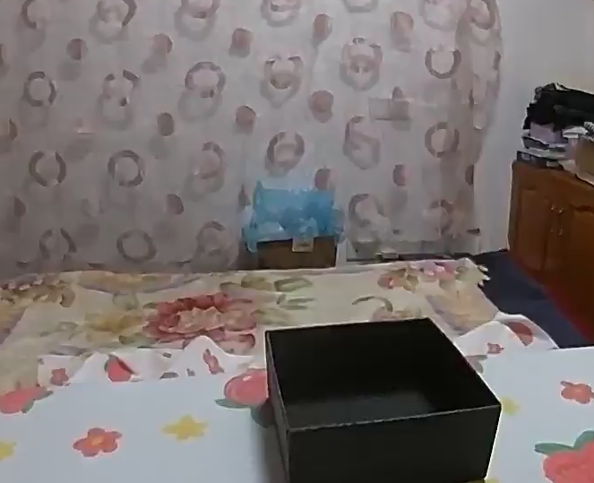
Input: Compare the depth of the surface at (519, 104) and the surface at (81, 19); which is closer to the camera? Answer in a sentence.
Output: The surface at (519, 104) and the surface at (81, 19) differ in depth, and the closer of them is the surface at (81, 19).
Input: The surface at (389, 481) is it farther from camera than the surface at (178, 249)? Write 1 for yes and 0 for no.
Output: 0
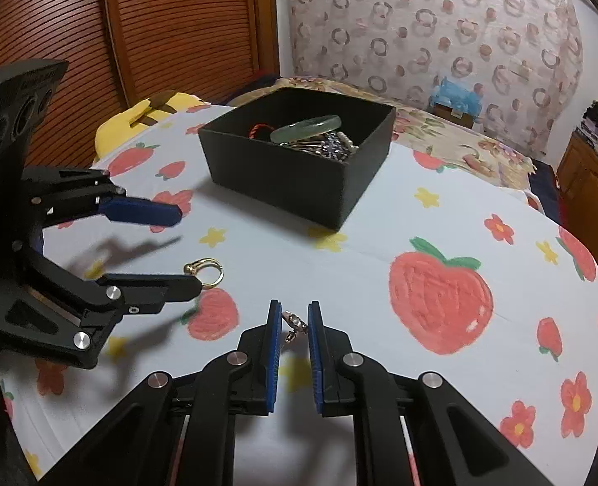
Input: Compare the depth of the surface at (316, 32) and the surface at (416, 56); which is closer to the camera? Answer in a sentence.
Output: The surface at (316, 32) and the surface at (416, 56) differ in depth, and the closer of them is the surface at (416, 56).
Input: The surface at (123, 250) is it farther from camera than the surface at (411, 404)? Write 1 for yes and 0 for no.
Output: 1
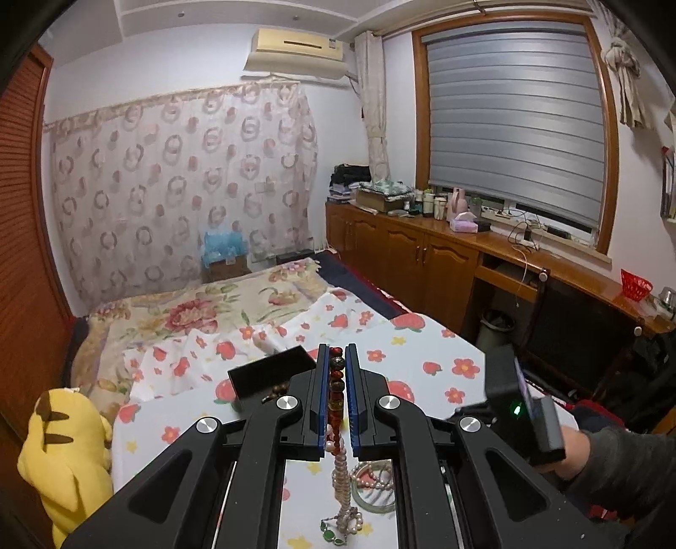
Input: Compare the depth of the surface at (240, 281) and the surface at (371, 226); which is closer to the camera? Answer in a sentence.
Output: The surface at (240, 281) and the surface at (371, 226) differ in depth, and the closer of them is the surface at (240, 281).
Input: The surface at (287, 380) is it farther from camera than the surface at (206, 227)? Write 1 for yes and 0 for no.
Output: 0
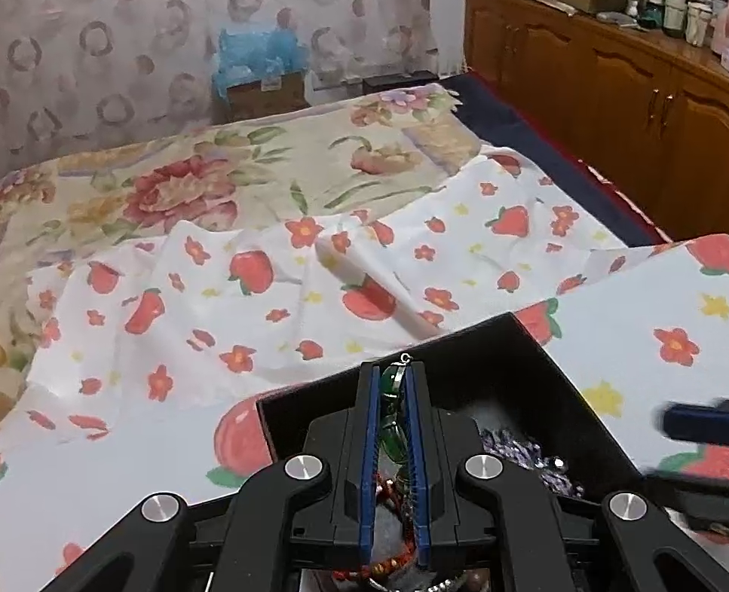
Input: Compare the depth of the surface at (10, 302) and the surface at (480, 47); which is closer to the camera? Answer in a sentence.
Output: The surface at (10, 302) and the surface at (480, 47) differ in depth, and the closer of them is the surface at (10, 302).
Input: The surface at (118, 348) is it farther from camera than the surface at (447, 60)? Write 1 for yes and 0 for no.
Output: 0
